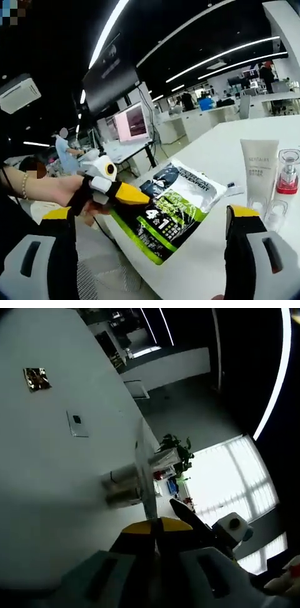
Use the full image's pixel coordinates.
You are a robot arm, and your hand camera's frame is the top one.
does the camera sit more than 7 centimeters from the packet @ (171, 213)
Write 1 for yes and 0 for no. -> 1
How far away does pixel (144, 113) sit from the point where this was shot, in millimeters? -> 742 millimeters, roughly.
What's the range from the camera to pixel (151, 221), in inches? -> The depth is 6.3 inches.
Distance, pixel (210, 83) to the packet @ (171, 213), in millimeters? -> Best guess: 6120 millimeters.
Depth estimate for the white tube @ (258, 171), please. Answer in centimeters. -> Somewhere near 13.6 centimeters.
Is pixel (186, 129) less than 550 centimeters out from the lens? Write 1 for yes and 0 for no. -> 1
